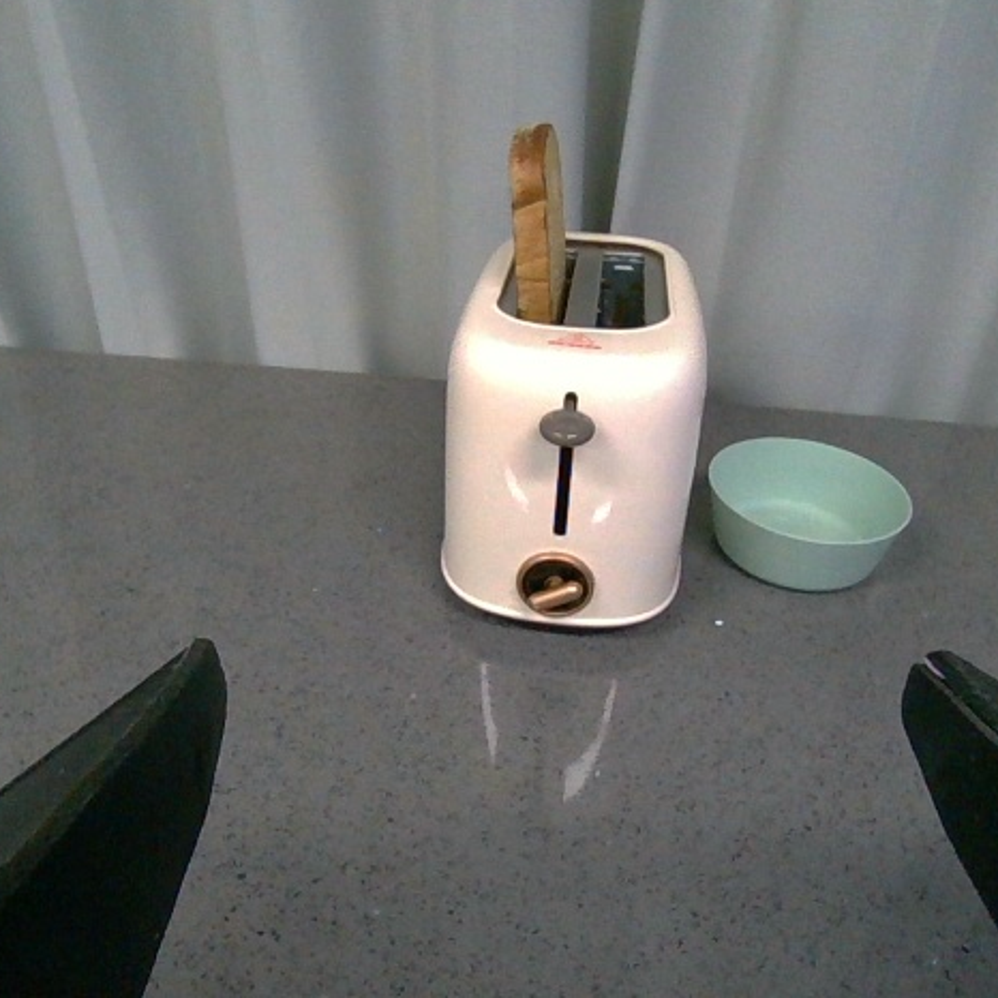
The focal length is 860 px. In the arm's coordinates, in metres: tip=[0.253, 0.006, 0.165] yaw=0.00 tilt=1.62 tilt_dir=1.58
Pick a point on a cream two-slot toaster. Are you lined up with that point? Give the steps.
Cream two-slot toaster: pixel (566, 474)
Spot straight below the gripper: below the image
Gap right in the image ≈ 0.034 m
Gap up in the image ≈ 0.275 m
Image right, in the arm's axes = (cos(yaw), sin(yaw)) = (cos(0.00), sin(0.00)) = (1.000, 0.000)
Image up, in the arm's axes = (-sin(yaw), cos(yaw)) = (0.000, 1.000)
Move = gap right * image right + gap up * image up = 0.034 * (1.000, 0.000) + 0.275 * (0.000, 1.000) = (0.034, 0.275) m
Target = tip + move = (0.253, 0.006) + (0.034, 0.275) = (0.287, 0.281) m
Length of the move = sqrt(0.034^2 + 0.275^2) = 0.277 m
Lined up (within 0.02 m)? 0.277 >= 0.02, so no
